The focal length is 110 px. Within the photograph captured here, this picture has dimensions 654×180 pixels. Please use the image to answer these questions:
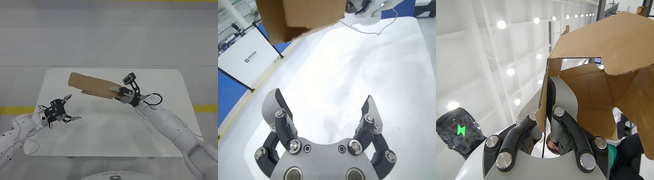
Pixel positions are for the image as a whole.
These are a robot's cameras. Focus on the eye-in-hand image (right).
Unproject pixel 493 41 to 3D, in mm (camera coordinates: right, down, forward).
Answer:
(-1449, -1348, 3161)

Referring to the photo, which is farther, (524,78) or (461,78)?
(524,78)

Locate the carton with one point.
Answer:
(626, 44)

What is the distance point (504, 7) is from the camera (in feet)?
10.254

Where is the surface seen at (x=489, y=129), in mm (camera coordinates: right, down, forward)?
(-1777, 1261, 3795)

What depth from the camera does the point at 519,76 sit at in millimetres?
4087

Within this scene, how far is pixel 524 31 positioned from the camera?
374.2 centimetres

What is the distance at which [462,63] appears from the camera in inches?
108.77

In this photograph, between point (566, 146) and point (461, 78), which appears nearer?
point (566, 146)

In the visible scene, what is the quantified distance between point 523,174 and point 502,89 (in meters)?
3.939

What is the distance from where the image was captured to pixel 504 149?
69 mm

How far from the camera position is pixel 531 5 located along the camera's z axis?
11.969ft

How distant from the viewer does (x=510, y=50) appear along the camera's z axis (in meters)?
3.606

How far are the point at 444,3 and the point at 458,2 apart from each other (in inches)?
10.61

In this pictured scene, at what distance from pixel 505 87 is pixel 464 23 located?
197.1 centimetres

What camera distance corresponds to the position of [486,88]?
331.4 cm

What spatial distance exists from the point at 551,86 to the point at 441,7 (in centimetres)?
343.0

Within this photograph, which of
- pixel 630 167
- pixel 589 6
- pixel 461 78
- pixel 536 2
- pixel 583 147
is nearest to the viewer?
pixel 583 147
